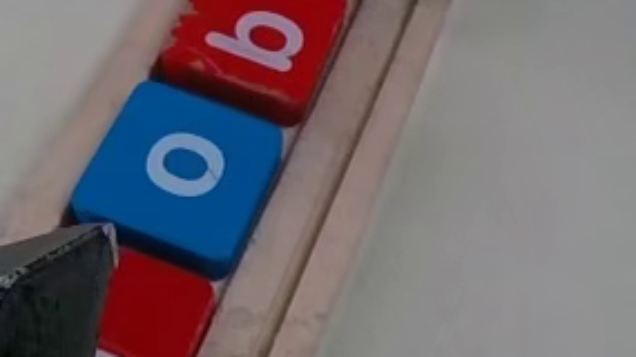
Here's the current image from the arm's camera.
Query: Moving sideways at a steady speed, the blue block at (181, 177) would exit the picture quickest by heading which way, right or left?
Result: left
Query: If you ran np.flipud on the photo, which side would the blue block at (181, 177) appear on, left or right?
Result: left
